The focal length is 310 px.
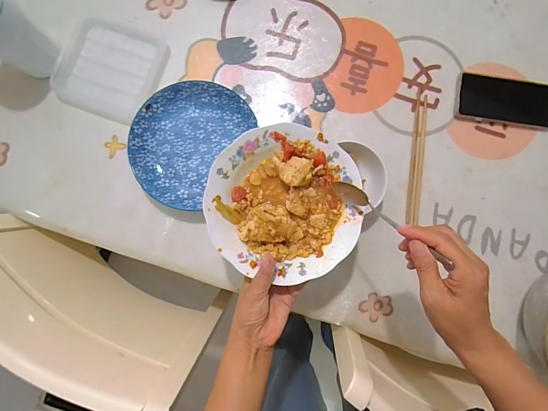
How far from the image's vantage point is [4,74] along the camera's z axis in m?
0.539

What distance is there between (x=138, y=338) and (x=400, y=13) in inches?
27.58

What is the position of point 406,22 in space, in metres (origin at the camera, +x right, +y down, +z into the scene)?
(0.229, -0.315, 0.527)

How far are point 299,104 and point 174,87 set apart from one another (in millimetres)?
201

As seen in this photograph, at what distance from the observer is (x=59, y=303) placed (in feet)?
1.683

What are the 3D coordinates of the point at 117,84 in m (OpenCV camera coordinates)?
(-0.256, -0.199, 0.529)

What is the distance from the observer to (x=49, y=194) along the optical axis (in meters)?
0.520

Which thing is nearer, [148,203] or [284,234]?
[284,234]

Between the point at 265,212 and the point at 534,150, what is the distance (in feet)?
1.541

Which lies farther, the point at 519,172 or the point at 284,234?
the point at 519,172

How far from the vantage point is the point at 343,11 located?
539mm

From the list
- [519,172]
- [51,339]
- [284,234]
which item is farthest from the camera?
[519,172]

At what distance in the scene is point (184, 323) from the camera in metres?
0.592

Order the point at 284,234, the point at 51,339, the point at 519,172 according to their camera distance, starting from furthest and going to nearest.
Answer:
the point at 519,172 > the point at 51,339 > the point at 284,234

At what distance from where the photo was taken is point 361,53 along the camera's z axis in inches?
20.63

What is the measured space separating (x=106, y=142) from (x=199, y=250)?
9.44 inches

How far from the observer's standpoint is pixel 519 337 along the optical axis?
0.471 meters

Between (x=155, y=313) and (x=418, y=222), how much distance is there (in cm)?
49.6

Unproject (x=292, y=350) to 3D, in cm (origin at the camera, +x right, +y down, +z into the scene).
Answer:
(5.3, 39.7, 85.5)

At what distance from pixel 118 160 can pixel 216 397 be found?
392 millimetres

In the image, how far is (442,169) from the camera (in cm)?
50.3

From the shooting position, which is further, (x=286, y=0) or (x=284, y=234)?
(x=286, y=0)

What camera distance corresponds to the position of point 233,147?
0.391 m
